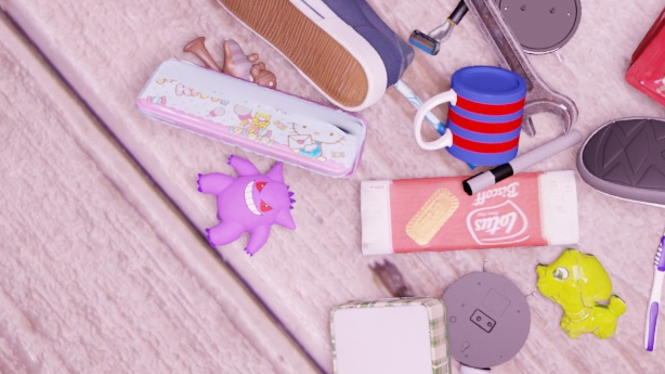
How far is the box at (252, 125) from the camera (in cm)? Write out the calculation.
Edges: (145, 82), (362, 151)
Physical size ≈ 22.2 cm
Apparent size = √((362 − 145)² + (151 − 82)²) = 228 px
Focal length ≈ 990 px
Distance from the camera = focal length × physical size / apparent size = 990 × 22.2 / 228 = 96.4 cm
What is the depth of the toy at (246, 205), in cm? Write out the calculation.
Edges: (248, 160), (248, 255)
Physical size ≈ 9.6 cm
Apparent size = 255 − 160 = 95 px
Distance from the camera = focal length × physical size / apparent size = 990 × 9.6 / 95 = 100.0 cm
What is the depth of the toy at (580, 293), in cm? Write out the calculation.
Edges: (560, 255), (610, 338)
Physical size ≈ 9.9 cm
Apparent size = √((610 − 560)² + (338 − 255)²) = 97 px
Distance from the camera = focal length × physical size / apparent size = 990 × 9.9 / 97 = 101.0 cm
